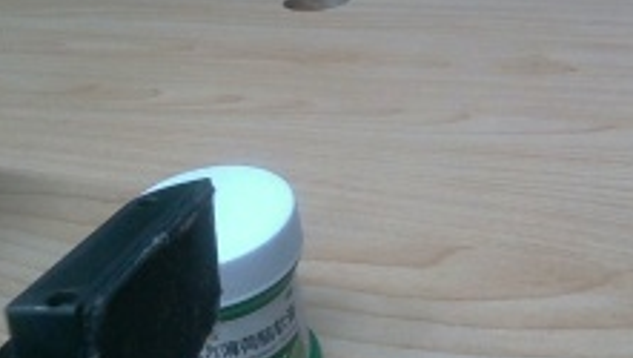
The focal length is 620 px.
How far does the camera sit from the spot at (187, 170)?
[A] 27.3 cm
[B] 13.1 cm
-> [A]
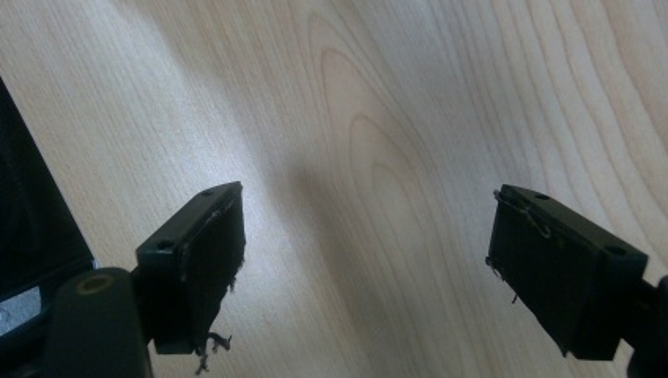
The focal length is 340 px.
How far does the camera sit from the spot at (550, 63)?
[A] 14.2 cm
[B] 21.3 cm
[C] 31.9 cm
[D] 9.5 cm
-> [A]
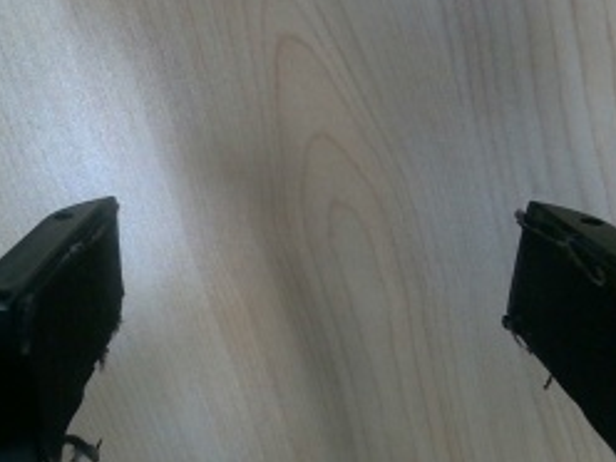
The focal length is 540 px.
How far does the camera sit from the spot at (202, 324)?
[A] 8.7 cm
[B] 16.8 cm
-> [B]
